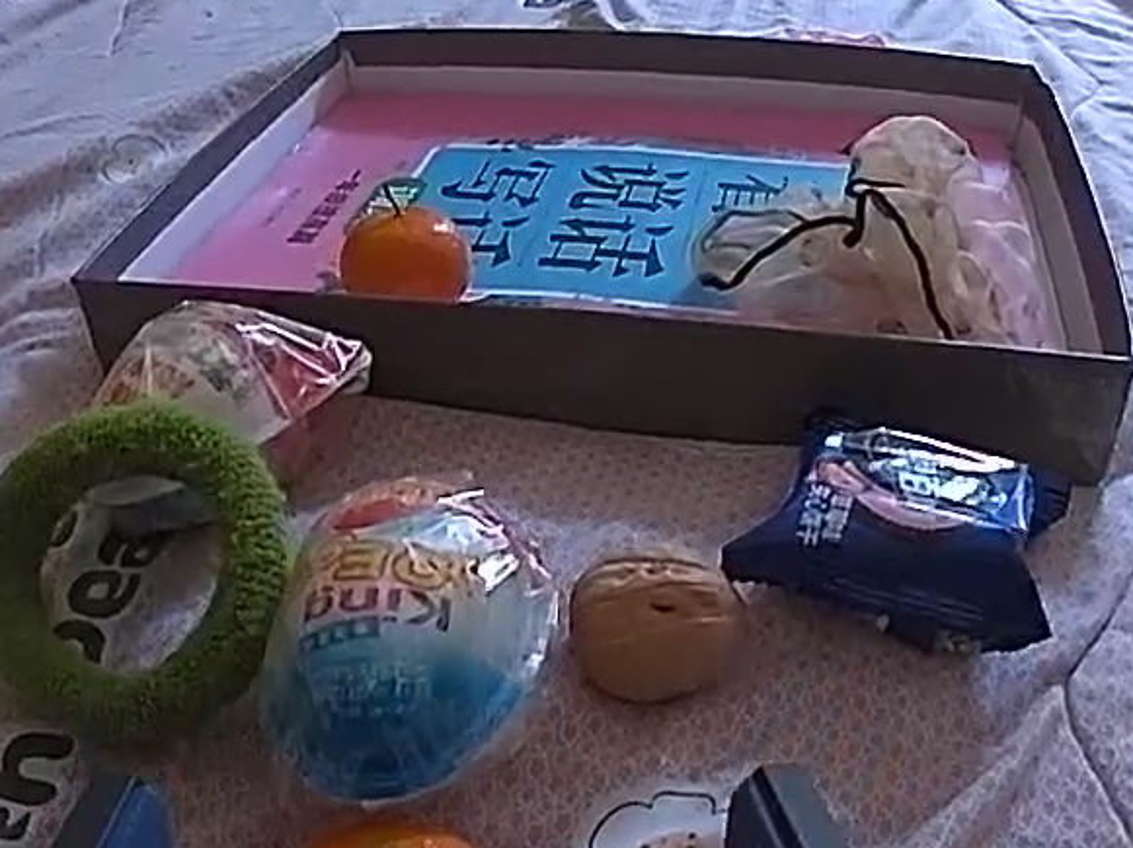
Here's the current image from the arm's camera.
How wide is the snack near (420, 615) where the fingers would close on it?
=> Somewhere near 4.7 cm.
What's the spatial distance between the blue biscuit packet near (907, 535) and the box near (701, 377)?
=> Around 8.5 cm, point to point.
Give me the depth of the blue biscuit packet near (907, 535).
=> Roughly 23.1 cm.
